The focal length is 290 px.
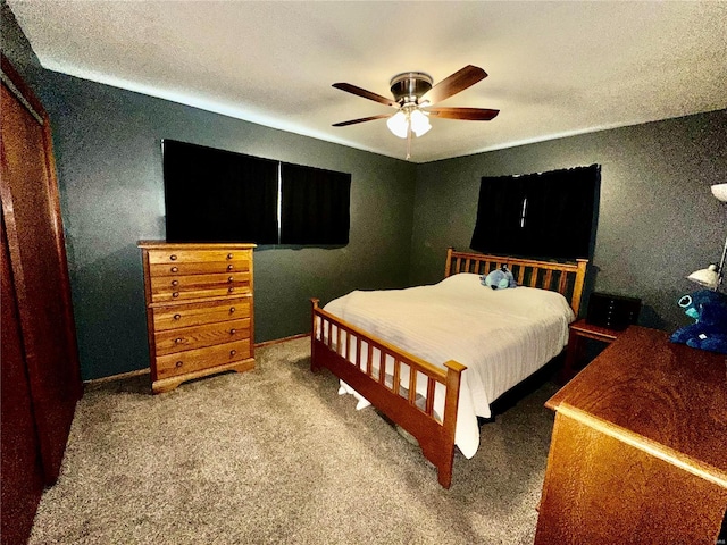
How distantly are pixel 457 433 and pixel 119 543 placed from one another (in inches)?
65.3

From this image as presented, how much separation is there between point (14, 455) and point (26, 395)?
27cm

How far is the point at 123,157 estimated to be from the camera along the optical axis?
2.44m

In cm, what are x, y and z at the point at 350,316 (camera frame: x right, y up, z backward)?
(-11, -37, -245)

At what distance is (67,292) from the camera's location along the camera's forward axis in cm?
220

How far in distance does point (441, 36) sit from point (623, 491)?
6.76ft

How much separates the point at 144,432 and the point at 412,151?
13.0 feet

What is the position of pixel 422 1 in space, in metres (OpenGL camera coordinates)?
(0.26, 1.21, -1.30)

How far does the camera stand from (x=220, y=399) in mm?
2367

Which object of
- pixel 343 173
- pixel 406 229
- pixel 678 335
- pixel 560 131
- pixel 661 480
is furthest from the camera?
pixel 406 229

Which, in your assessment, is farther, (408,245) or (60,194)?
(408,245)

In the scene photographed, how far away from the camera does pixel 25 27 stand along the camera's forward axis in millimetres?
1623

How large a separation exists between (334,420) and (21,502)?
1545 mm

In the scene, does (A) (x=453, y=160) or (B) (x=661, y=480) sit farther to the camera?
(A) (x=453, y=160)

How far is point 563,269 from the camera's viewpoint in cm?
300

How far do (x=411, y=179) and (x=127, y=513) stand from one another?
448 cm

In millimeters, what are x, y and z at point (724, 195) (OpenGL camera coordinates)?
(2280, 485, -1846)

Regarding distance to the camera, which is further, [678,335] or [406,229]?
[406,229]

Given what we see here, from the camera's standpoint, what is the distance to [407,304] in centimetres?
262

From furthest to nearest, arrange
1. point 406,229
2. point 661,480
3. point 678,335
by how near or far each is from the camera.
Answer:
1. point 406,229
2. point 678,335
3. point 661,480

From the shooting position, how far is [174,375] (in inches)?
95.3

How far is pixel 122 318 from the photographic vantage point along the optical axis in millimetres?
2594

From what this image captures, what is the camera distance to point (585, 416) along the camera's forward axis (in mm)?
973
